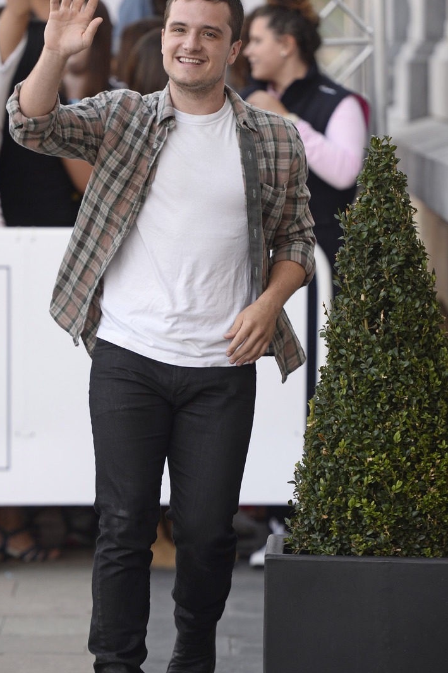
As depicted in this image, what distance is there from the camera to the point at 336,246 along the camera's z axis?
11720mm

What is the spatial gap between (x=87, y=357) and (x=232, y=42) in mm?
4226

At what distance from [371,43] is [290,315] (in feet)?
9.73

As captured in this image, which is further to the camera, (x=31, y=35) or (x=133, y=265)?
(x=31, y=35)

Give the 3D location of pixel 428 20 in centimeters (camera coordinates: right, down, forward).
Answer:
(133, -206, 1786)

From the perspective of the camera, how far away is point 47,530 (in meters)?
12.6

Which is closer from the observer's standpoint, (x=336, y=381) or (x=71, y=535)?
(x=336, y=381)

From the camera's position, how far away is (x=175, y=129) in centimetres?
732

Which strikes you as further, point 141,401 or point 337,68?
point 337,68

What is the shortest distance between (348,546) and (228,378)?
626mm

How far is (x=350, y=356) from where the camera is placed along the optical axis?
7041mm

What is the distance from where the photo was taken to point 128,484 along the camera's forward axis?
287 inches

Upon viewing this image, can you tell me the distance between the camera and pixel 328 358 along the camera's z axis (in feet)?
23.6

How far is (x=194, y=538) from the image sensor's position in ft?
24.4

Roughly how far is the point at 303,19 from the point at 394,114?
23.5 ft

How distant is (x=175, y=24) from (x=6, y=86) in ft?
16.1

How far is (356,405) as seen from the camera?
276 inches

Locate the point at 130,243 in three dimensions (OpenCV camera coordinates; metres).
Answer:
(-0.25, -0.25, 7.40)

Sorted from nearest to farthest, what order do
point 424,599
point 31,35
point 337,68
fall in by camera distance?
point 424,599 < point 31,35 < point 337,68

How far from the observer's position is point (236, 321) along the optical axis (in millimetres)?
7223

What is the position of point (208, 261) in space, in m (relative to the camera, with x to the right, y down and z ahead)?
(-0.04, -0.20, 7.30)

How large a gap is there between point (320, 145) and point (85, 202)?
4.11 m

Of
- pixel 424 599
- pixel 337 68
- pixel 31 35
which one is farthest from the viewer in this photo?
pixel 337 68
